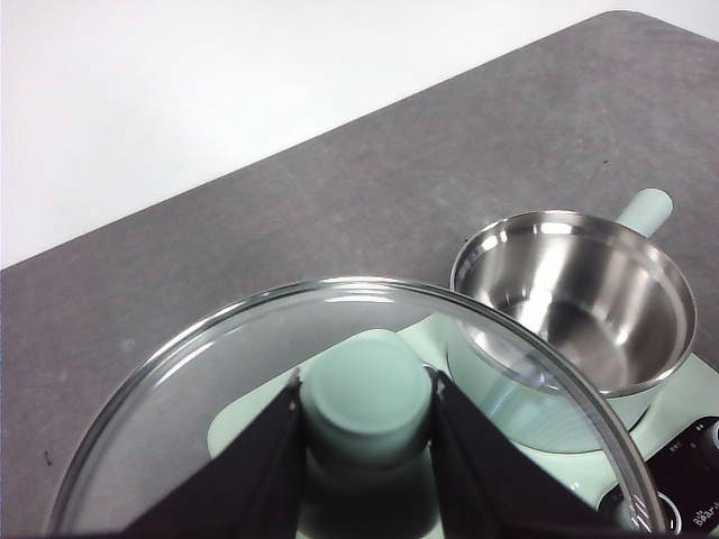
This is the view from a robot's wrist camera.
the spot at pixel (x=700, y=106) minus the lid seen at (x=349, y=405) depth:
605 millimetres.
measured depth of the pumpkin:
Not in this picture.
